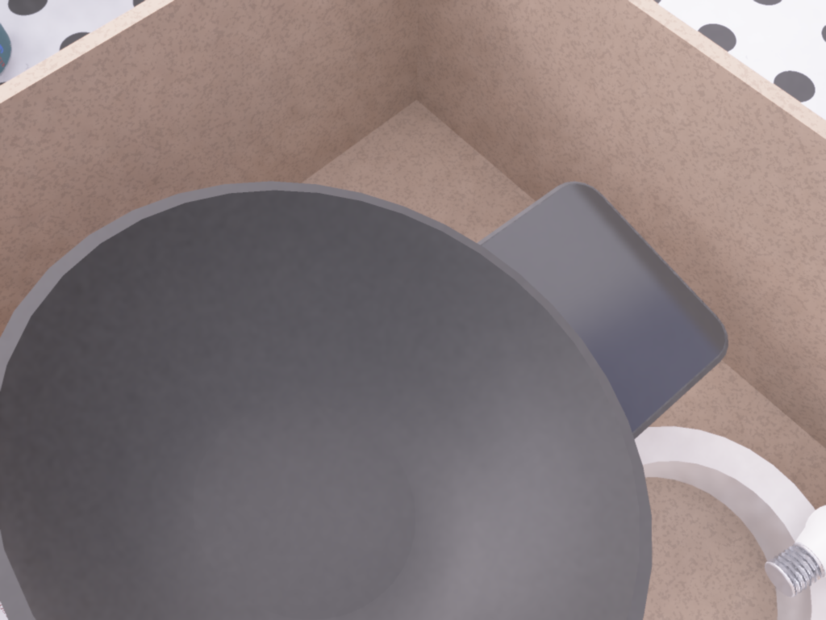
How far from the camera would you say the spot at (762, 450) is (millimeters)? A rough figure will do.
279mm
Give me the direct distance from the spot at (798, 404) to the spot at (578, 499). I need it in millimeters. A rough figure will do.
144mm
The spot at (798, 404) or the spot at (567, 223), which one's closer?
The spot at (567, 223)
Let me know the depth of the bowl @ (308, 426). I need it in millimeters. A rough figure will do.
189mm
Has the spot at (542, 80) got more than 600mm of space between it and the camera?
No
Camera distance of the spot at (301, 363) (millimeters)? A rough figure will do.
198mm
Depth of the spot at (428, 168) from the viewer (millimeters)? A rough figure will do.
333mm
